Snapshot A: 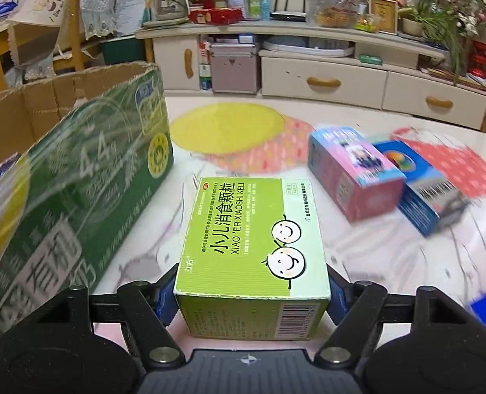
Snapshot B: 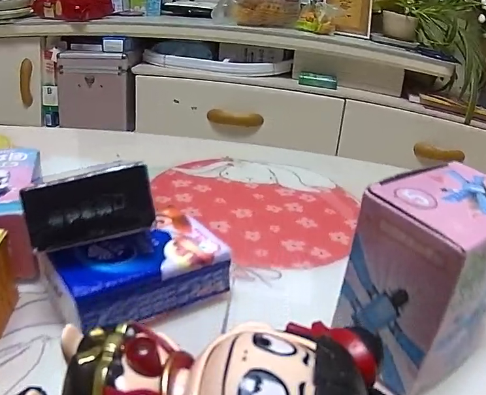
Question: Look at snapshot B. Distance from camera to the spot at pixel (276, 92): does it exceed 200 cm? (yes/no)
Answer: No.

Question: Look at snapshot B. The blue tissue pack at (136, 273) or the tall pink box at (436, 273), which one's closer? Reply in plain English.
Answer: The tall pink box is in front.

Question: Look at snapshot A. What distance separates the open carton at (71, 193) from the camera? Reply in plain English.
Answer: It's roughly 13.6 cm from the lens.

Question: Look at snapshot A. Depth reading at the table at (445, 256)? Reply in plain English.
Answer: Approximately 17.1 cm.

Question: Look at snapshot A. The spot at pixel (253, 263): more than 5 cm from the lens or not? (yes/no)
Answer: Yes.

